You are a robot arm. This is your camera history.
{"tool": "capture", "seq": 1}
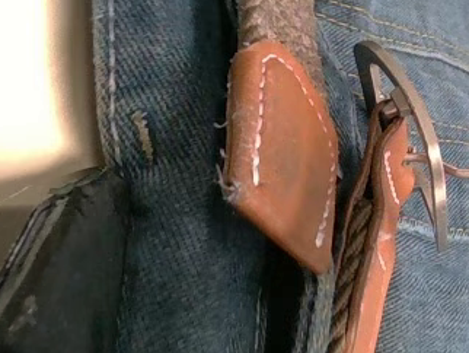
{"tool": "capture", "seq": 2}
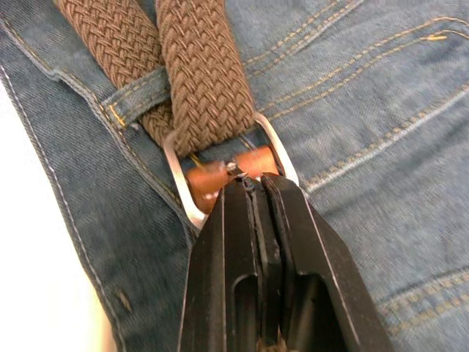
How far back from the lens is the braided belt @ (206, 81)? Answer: About 11.0 cm.
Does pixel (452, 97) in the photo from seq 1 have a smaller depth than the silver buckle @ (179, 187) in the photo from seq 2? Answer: Nope.
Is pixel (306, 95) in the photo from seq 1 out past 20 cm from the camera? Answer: Nope.
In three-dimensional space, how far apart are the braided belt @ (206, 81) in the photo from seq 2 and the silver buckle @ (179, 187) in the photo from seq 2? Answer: About 4.1 cm.
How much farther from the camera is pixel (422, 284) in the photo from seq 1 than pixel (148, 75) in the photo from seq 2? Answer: 2.2 cm.
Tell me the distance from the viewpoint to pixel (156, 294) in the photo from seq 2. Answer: About 9.9 cm.
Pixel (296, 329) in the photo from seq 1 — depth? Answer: About 9.5 cm.
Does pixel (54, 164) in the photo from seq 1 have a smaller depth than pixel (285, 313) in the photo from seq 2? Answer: Nope.
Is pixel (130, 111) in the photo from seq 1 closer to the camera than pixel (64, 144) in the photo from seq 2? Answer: Yep.
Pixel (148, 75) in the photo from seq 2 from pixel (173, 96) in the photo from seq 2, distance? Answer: About 1.9 cm.
